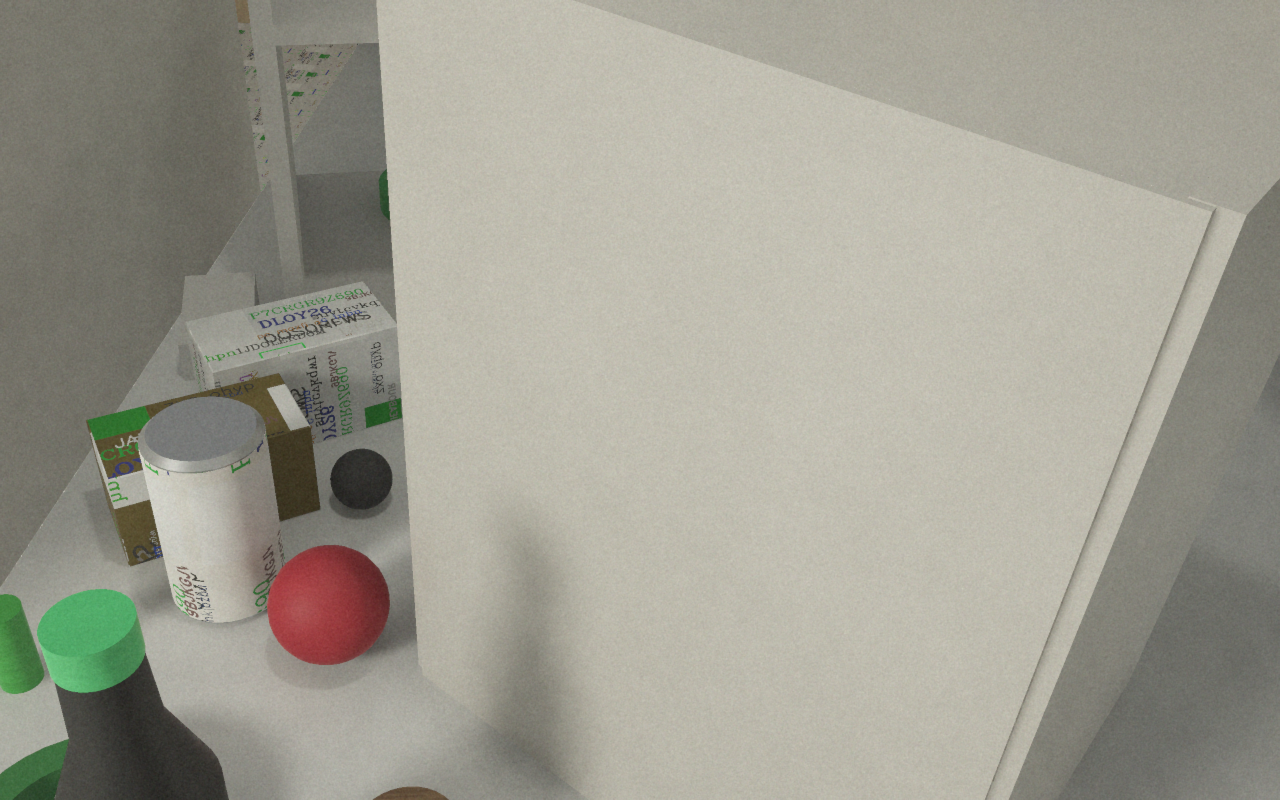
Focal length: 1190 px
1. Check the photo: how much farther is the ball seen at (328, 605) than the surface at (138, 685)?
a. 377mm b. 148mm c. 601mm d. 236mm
d
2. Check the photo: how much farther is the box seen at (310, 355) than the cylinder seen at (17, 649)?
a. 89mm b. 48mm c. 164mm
c
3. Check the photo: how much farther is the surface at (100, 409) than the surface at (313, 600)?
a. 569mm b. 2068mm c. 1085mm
a
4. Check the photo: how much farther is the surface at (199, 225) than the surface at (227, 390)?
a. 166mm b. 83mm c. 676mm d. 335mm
c
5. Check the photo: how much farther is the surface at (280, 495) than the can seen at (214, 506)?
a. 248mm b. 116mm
b
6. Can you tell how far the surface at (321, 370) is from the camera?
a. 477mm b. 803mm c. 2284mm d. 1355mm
b
